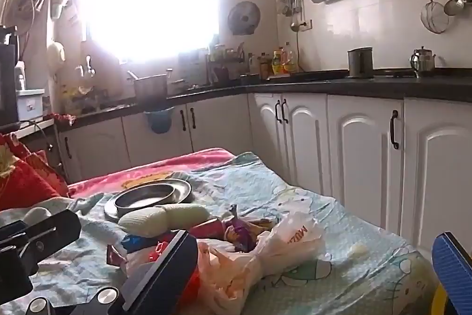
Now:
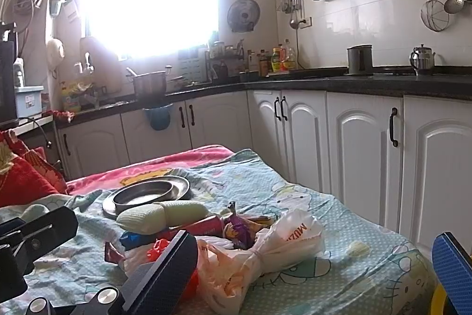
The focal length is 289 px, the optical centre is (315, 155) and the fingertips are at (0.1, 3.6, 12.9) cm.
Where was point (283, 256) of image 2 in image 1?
[284, 259]
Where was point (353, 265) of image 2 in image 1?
[354, 267]
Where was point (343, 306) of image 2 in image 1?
[344, 308]
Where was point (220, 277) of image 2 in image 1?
[221, 279]
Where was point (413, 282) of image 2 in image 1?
[413, 284]
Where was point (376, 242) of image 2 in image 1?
[377, 244]
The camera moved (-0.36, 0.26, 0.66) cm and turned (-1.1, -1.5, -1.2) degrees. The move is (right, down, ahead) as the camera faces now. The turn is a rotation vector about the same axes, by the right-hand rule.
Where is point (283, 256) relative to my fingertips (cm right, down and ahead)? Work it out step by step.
In image 1: (284, 259)
Lens distortion: small
Without the rotation = (284, 259) rotated by (1.1, 1.5, 1.2) degrees = (290, 252)
Parallax in x = 290 − 283 = 7 px, too small to triangulate
Estimated depth ≈ 31.3 cm
Right of the camera ≈ -3.6 cm
Down from the camera ≈ 11.6 cm
From the fingertips = (right, down, depth) − fingertips = (-3.6, 11.6, 31.3) − (0.1, 3.6, 12.9) = (-3.7, 8.0, 18.4) cm
Would closing now pinch that exact spot? no
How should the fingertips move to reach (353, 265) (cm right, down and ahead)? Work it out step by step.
In image 1: (354, 267)
Lens distortion: small
Without the rotation = (354, 267) rotated by (1.1, 1.5, 1.2) degrees = (359, 262)
Parallax in x = 359 − 353 = 6 px, too small to triangulate
Estimated depth ≈ 32.6 cm
Right of the camera ≈ 4.6 cm
Down from the camera ≈ 13.2 cm
From the fingertips = (right, down, depth) − fingertips = (4.6, 13.2, 32.6) − (0.1, 3.6, 12.9) = (4.5, 9.6, 19.7) cm
Would closing now pinch that exact spot? no
